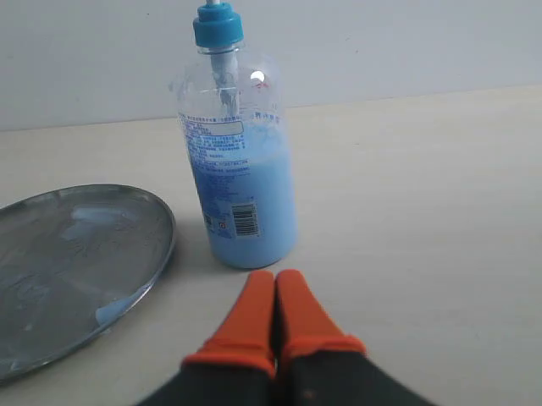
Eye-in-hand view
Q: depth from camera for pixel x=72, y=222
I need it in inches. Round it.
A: approximately 19 inches
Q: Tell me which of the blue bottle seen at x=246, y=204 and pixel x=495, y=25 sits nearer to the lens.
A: the blue bottle seen at x=246, y=204
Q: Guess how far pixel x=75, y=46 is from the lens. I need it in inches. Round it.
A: approximately 26 inches
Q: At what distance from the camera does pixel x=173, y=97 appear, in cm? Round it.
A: approximately 69 centimeters
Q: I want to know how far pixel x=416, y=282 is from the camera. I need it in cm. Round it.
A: approximately 35 centimeters
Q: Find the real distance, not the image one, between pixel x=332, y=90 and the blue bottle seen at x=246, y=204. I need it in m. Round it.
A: approximately 0.39 meters
